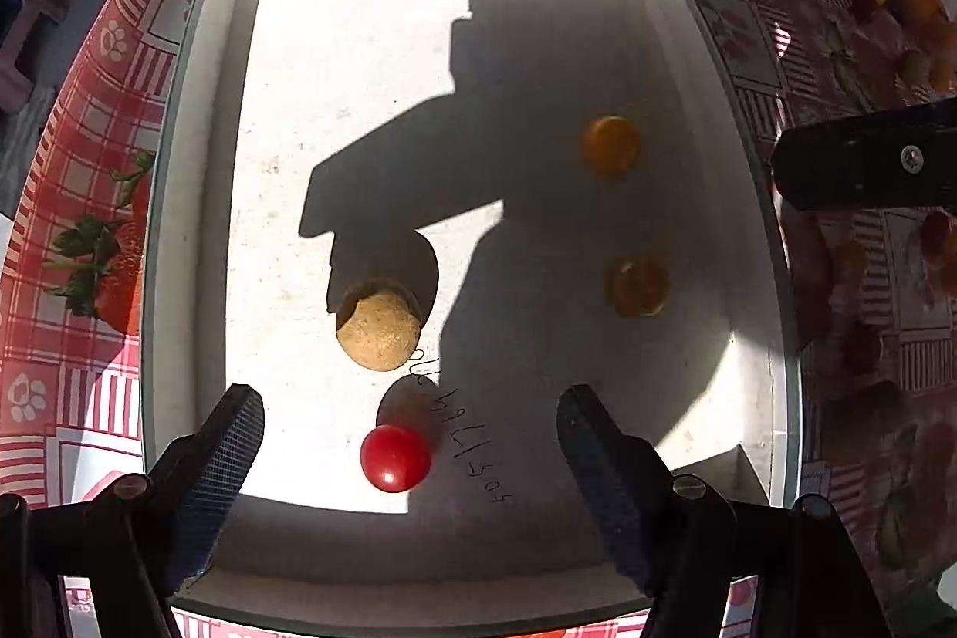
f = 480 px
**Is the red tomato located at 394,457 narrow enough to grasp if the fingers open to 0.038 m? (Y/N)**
Y

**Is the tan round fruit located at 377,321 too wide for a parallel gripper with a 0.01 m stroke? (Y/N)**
Y

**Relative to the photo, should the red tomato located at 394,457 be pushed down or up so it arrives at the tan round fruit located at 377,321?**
up

